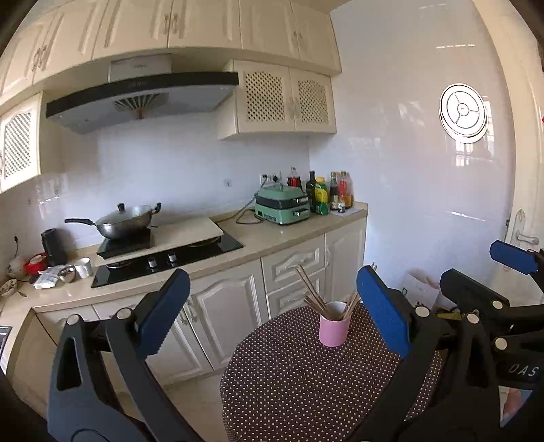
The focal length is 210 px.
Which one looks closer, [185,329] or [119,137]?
[185,329]

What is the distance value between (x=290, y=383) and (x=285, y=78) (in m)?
1.41

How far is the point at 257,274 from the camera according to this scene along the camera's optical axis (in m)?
0.94

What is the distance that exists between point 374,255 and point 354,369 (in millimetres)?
1068

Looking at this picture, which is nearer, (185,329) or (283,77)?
(185,329)

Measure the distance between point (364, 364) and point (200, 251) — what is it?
81.5 centimetres

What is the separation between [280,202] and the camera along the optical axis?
3.723 ft

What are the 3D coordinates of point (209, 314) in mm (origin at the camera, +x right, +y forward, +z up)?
(-289, 842, -474)

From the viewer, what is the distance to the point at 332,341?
1.497 feet

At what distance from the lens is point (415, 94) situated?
2.664 ft

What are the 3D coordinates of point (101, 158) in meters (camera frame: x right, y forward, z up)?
(-1.015, 0.897, 0.309)

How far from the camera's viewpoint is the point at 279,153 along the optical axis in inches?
60.40

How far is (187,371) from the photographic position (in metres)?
0.82

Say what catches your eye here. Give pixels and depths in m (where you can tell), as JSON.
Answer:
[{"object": "dark dotted cloth", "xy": [289, 391]}, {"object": "pink cup", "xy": [335, 328], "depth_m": 0.441}]

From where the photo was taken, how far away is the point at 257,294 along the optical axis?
960 millimetres

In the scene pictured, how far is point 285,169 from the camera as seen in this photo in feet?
5.20

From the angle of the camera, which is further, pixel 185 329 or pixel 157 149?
pixel 157 149

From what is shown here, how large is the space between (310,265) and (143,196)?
3.468 ft
